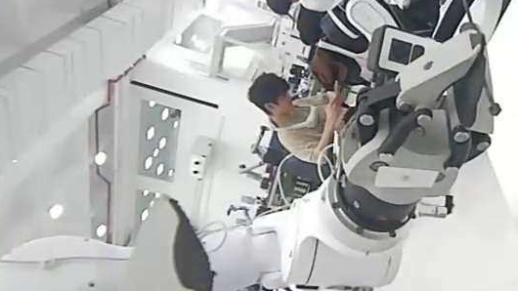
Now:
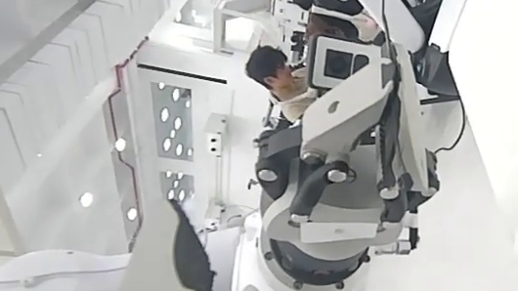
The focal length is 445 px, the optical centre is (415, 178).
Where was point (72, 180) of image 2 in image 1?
[45, 189]
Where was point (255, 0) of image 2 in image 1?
[257, 31]
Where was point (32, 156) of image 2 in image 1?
[8, 161]
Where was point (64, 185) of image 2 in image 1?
[35, 193]
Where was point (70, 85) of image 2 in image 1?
[60, 94]
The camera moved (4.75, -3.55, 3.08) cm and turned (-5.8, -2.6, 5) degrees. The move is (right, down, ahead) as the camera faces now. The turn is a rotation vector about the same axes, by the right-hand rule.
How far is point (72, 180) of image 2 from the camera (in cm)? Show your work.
Match in image 1: (45, 189)
Lens distortion: too large to triangulate
Estimated depth ≈ 500.3 cm
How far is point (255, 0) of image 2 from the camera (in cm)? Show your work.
Match in image 1: (257, 31)
Lens distortion: small
Without the rotation = (257, 31) rotated by (5.8, 2.6, -5) degrees = (260, -4)
Disparity in x = 260 − 255 = 5 px, too small to triangulate
Estimated depth ≈ 513.5 cm
